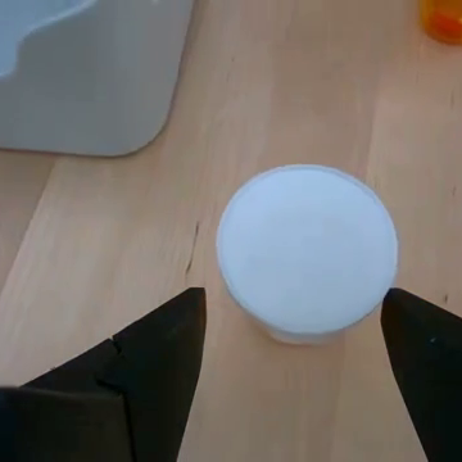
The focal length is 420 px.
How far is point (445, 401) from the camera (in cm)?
7.6
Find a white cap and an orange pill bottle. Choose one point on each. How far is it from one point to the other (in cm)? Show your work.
White cap: at (307, 235), depth ≈ 10.6 cm
Orange pill bottle: at (458, 21), depth ≈ 19.2 cm
Gap in the image plane ≈ 13.1 cm
Depth gap = 19.2 - 10.6 = 8.6 cm
Distance = √(gap in the image plane² + depth gap²) = √(13.1² + 8.6²) = 15.7 cm
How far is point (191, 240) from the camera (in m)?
0.17
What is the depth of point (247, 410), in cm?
14.9
